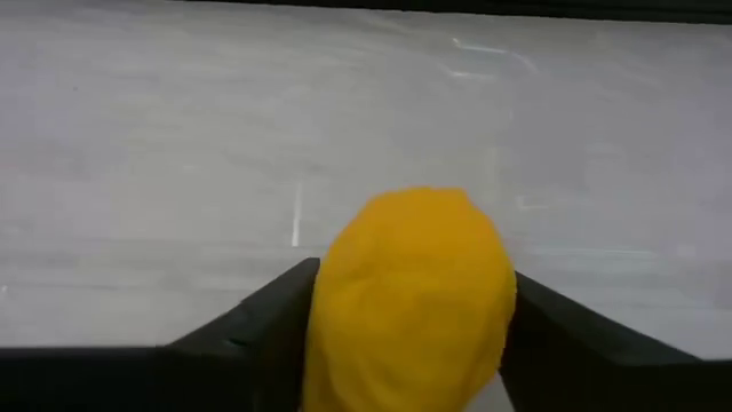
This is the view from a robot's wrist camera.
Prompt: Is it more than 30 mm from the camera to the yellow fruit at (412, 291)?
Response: yes

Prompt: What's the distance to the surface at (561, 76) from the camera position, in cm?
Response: 13.6 cm

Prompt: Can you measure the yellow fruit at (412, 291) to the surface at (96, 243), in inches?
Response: 4.1 in

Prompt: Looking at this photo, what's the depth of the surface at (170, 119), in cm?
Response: 12.9 cm

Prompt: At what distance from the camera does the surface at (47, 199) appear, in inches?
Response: 4.8 in

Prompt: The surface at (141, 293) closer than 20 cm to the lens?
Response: yes

